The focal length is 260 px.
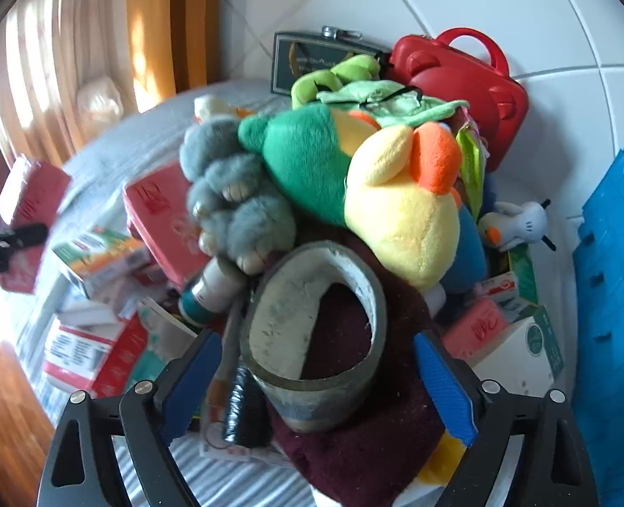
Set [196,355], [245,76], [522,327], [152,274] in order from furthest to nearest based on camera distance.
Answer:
[245,76]
[152,274]
[522,327]
[196,355]

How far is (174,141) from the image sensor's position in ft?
1.39

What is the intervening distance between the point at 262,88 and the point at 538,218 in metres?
0.70

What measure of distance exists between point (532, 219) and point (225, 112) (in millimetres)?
413

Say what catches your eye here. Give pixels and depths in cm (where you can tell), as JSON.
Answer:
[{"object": "blue crate", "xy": [617, 287]}, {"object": "red case", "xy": [464, 91], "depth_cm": 34.6}, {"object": "maroon cloth", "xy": [365, 450]}, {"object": "yellow duck", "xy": [404, 223], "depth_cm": 14.5}]

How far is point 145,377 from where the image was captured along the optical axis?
141 mm

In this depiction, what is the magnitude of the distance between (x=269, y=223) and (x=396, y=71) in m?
0.43

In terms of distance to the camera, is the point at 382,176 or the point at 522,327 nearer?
the point at 382,176

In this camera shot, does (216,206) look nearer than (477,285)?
Yes

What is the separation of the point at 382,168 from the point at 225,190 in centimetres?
11.6

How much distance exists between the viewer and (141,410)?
0.175ft

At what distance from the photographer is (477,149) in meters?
0.22

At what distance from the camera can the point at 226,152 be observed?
0.20m

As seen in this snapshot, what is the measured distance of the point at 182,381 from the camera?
0.07 metres

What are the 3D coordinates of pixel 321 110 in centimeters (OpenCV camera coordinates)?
(0.6, -10.3, 17.0)

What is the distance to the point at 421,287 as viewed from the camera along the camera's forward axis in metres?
0.16

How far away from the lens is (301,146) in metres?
0.17

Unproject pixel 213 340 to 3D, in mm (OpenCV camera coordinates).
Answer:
(-40, 35, 97)
